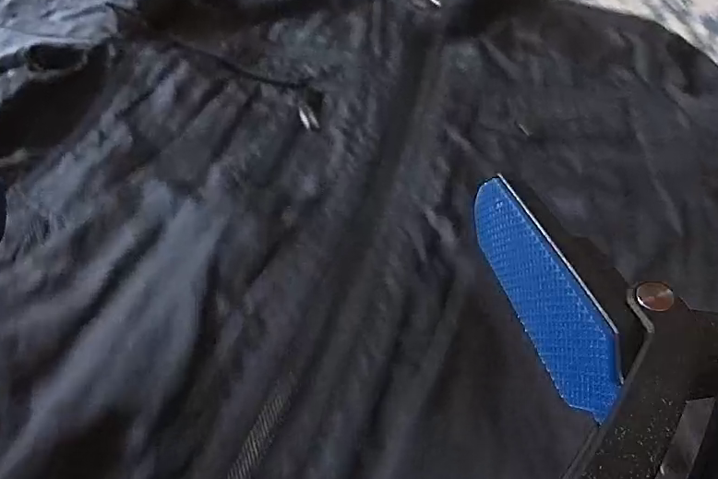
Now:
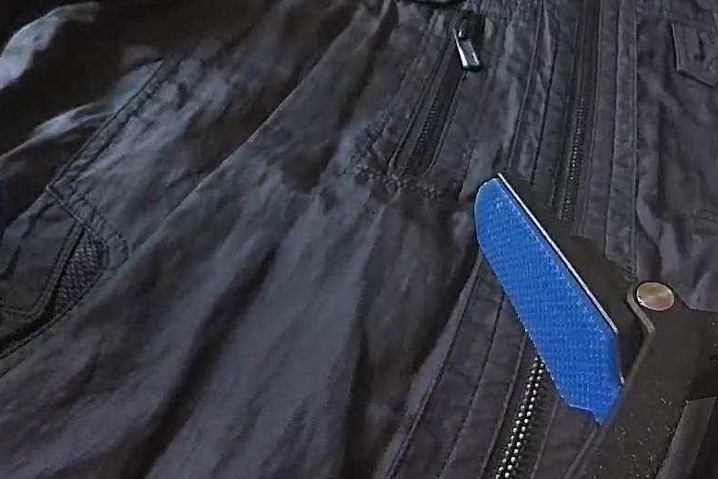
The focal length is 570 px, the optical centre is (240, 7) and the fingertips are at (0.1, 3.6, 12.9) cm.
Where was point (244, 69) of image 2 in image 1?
[144, 122]
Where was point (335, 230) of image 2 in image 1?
[202, 217]
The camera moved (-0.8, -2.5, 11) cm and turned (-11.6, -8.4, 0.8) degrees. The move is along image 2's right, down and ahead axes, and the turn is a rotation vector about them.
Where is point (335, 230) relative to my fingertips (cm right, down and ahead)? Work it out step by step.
Same point in image 1: (202, 217)
Lens distortion: large, but it mostly cancels out here
With the camera's turn undone = (202, 217) rotated by (11.6, 8.4, -0.8) degrees = (288, 93)
Shift in y = 93 - 230 = -137 px
Pixels from centre = 93 - 7 = 86 px
Depth = (focal length × move down - pixels from centre × move ahead) / shift = (570 × (-2.5) - 86 × 11) / (-137) = (-1425 - 946) / (-137) = -2371 / (-137) = 17.3 cm
Right of the camera ≈ 3.1 cm
Down from the camera ≈ 7.2 cm
From the fingertips = (right, down, depth) - fingertips = (3.1, 7.2, 17.3) - (0.1, 3.6, 12.9) = (3.0, 3.6, 4.4) cm
Between the fingers? no
